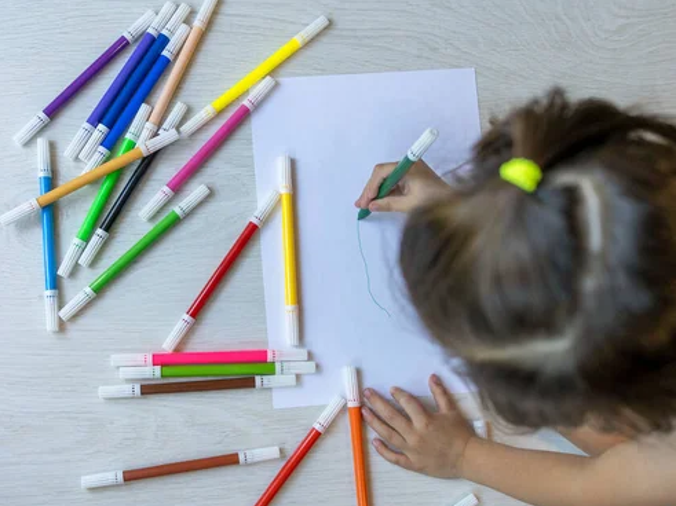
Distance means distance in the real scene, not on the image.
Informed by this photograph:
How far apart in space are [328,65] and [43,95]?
0.81 feet

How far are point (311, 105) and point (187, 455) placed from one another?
314 mm

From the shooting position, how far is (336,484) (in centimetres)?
56

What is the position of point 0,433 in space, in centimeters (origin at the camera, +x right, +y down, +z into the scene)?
(-27, 14, 53)

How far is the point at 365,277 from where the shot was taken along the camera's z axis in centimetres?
58

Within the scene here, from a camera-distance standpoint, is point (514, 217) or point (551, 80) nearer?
point (514, 217)

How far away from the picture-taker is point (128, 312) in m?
0.55

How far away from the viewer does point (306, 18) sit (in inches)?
23.8

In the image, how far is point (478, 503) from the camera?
56 centimetres

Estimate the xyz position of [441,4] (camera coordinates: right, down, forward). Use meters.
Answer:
(0.10, -0.23, 0.62)

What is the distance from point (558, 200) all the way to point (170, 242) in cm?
35

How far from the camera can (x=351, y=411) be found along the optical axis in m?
0.56

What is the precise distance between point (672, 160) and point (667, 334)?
0.29 ft

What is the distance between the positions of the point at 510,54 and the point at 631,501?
1.28 feet

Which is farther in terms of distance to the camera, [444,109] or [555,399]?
[444,109]

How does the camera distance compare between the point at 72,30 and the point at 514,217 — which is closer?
the point at 514,217

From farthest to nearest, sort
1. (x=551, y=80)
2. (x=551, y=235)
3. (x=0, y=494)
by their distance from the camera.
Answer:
(x=551, y=80)
(x=0, y=494)
(x=551, y=235)

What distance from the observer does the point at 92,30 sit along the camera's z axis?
1.90ft

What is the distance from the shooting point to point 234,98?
58 cm

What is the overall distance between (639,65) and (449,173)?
0.23 m

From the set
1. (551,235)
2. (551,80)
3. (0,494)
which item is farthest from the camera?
(551,80)

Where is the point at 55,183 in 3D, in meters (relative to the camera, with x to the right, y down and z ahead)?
(-0.24, -0.06, 0.57)

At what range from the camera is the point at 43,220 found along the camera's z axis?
21.7 inches
